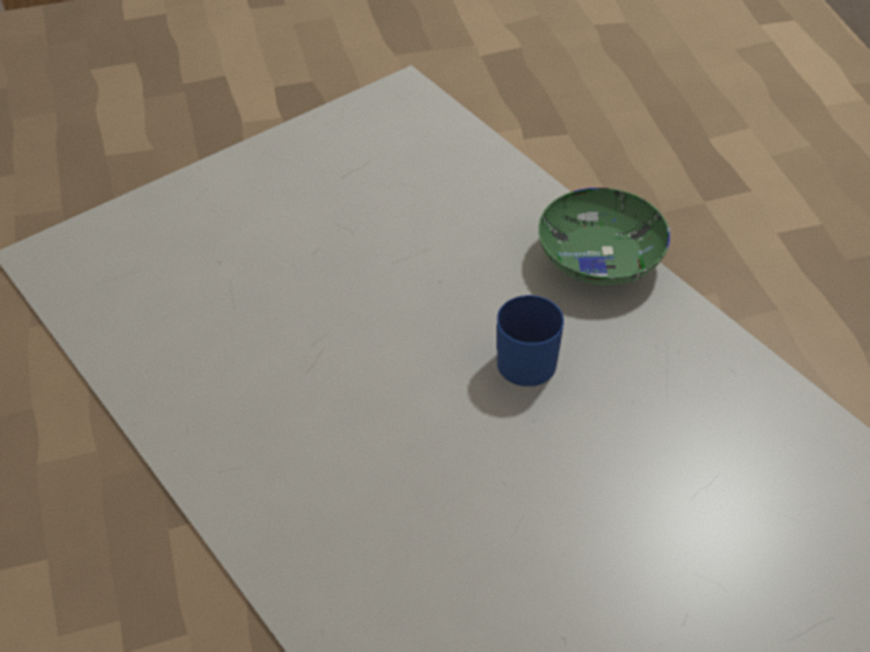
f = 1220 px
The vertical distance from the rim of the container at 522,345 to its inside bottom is 40 mm.
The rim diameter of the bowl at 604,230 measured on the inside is 89 mm.
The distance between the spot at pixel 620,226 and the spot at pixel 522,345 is 168 mm.
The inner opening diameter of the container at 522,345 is 41 mm.
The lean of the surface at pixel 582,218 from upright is 50 degrees.
